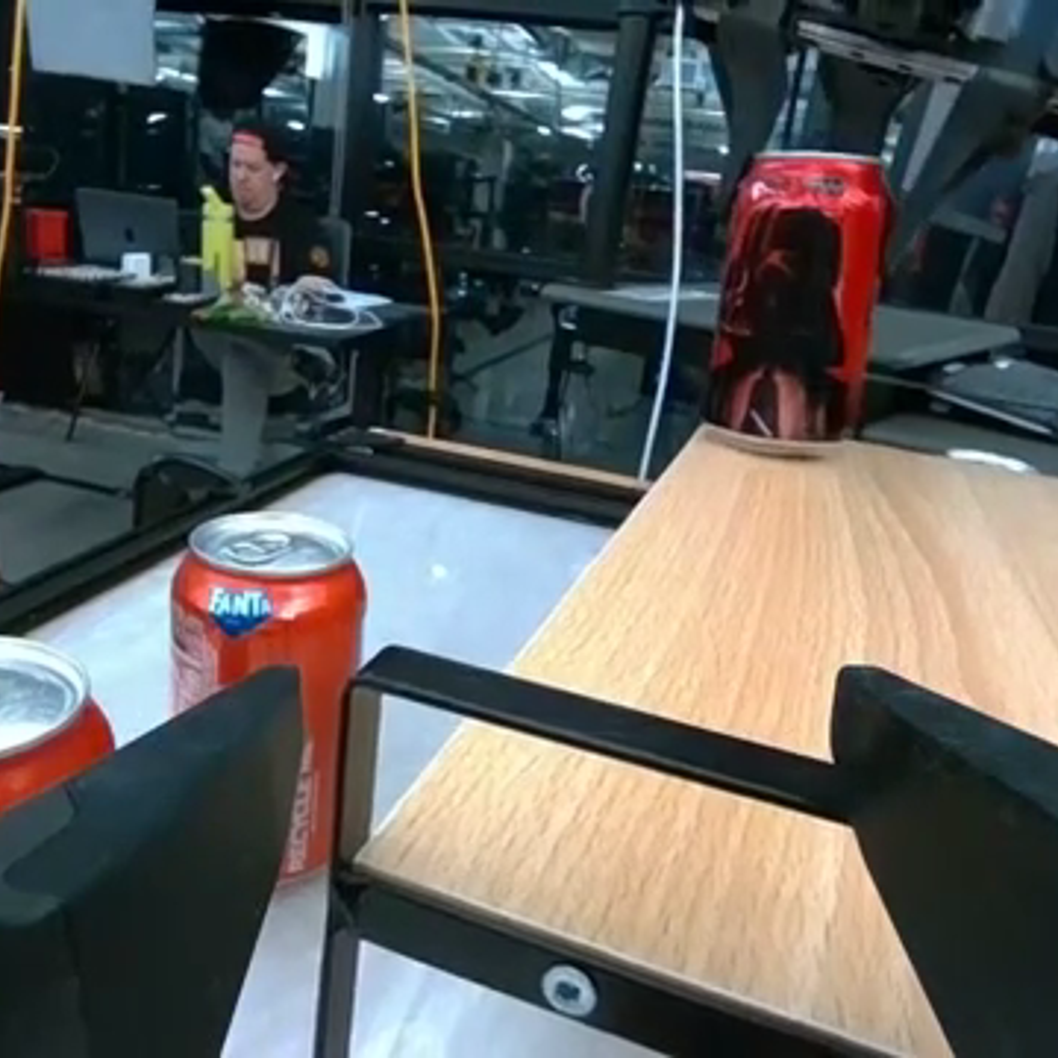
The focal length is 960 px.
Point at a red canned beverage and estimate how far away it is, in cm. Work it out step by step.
Position in the image: (809, 218)
Edges: (775, 448), (819, 154)
Apparent span = √((819 − 775)² + (448 − 154)²) = 297 px
Real span ≈ 11.9 cm
Distance from the camera = focal length × real span ÷ apparent span = 960 × 11.9 ÷ 297 = 38.5 cm
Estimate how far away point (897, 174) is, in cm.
40.9
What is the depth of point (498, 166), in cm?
329.7
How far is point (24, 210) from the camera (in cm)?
254.7
